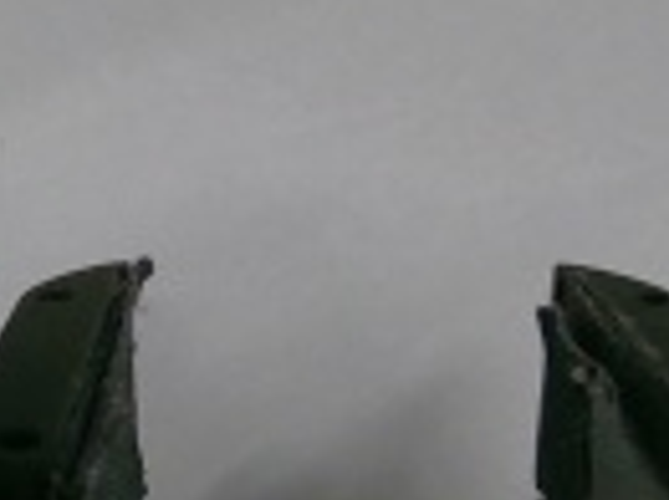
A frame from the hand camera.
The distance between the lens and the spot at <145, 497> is 11.9 cm.
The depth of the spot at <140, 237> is 14.0 cm.
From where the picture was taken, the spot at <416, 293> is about 14.5 cm away.
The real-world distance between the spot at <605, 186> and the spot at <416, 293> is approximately 3.7 cm.
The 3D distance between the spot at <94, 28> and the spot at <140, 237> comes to 3.8 cm.
